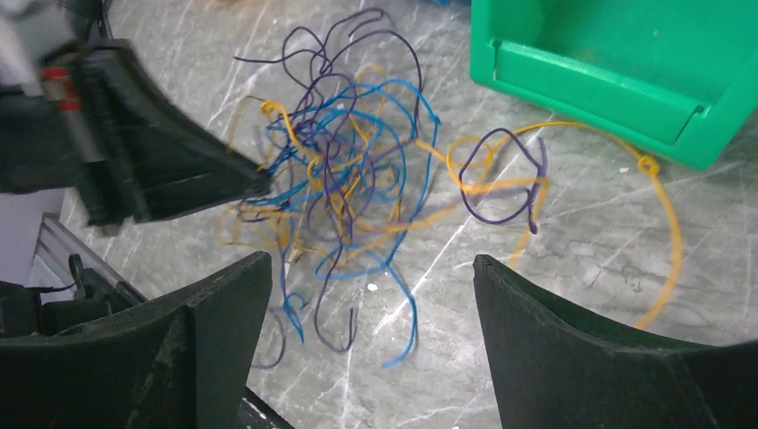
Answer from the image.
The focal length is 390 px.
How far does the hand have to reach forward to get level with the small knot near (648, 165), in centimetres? 6.3
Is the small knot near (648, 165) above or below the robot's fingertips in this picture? above
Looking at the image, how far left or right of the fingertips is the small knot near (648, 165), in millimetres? 139 right
